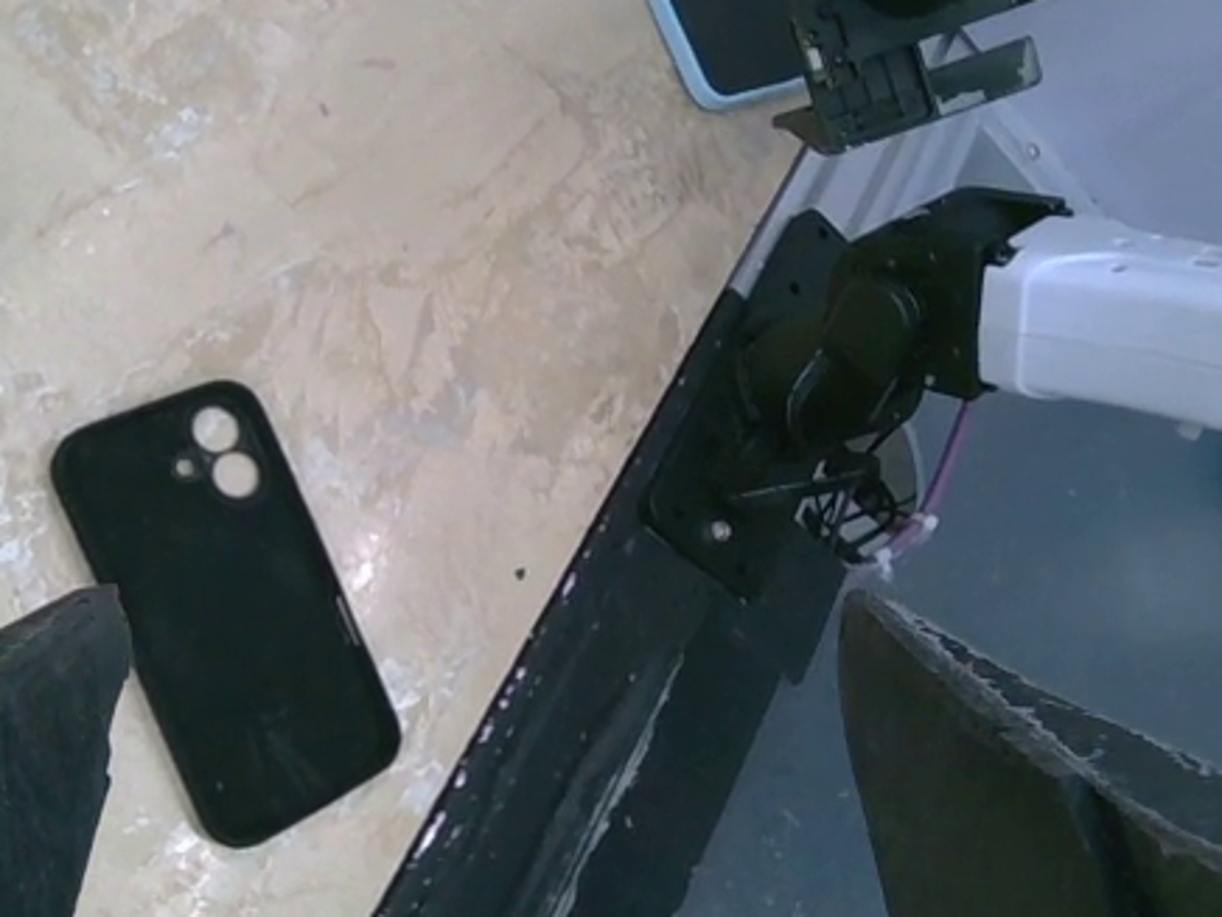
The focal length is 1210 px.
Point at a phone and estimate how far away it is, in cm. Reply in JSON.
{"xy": [175, 478], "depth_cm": 41.6}
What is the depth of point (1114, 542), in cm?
69.2
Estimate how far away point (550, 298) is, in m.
0.526
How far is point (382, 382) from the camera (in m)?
0.472
